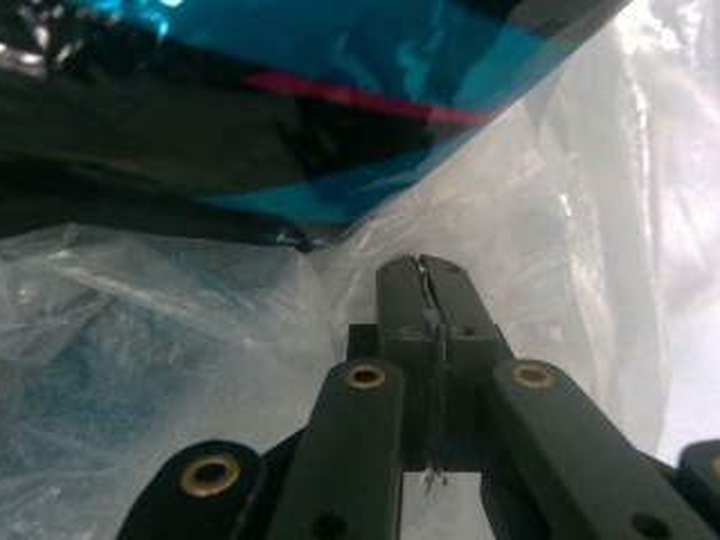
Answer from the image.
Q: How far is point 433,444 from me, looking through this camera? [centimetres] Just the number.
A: 7.9
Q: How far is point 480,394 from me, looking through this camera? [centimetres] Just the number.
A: 7.4
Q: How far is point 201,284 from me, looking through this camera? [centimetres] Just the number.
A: 13.2
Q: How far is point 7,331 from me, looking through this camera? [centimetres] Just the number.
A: 11.6
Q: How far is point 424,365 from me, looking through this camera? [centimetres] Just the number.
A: 8.0
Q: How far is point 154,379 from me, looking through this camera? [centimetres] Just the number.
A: 12.6
